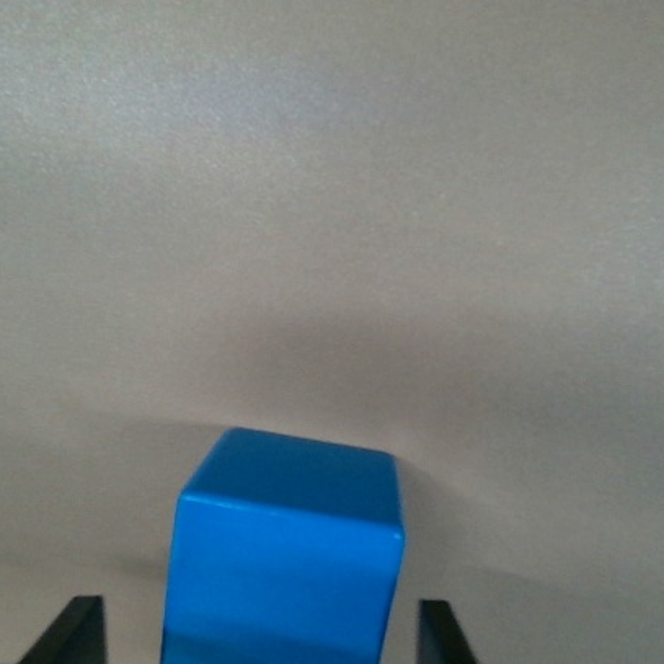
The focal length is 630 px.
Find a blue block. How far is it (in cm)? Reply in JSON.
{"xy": [287, 570], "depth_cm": 13.4}
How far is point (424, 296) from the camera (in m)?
0.161
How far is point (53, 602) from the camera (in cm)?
19.2
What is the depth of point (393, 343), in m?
0.165
